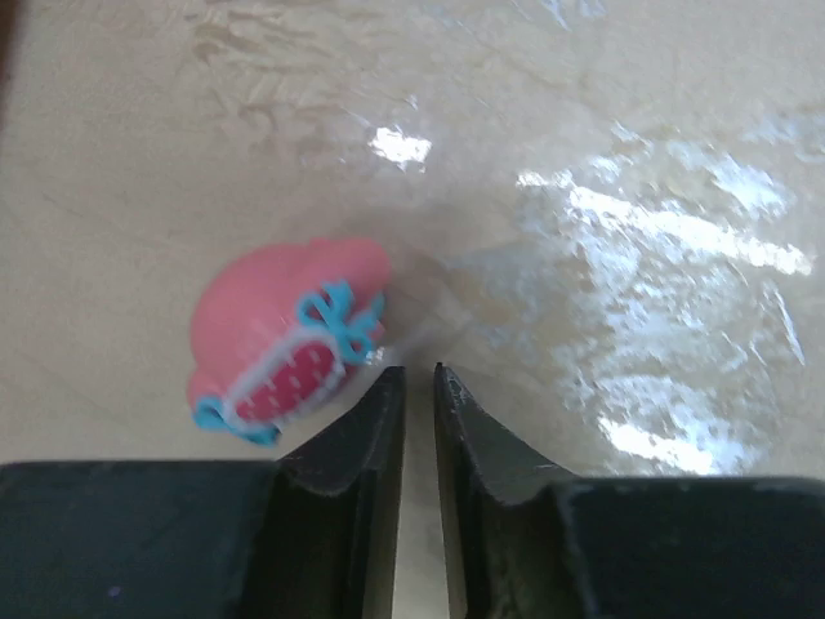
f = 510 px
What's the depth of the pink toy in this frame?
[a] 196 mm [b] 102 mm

[b] 102 mm

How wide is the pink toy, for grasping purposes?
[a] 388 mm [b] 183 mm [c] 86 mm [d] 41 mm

[d] 41 mm

